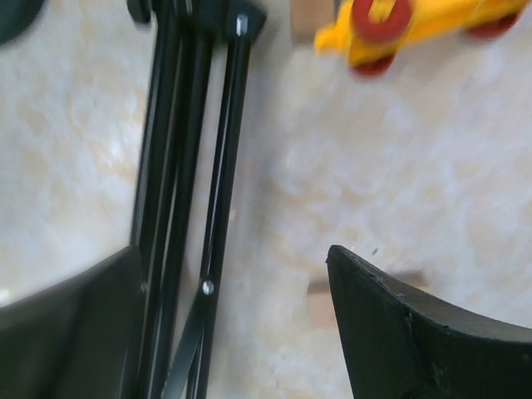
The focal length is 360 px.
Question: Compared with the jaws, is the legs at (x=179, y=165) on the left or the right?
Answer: left

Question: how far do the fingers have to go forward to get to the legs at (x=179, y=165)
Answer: roughly 6.7 cm

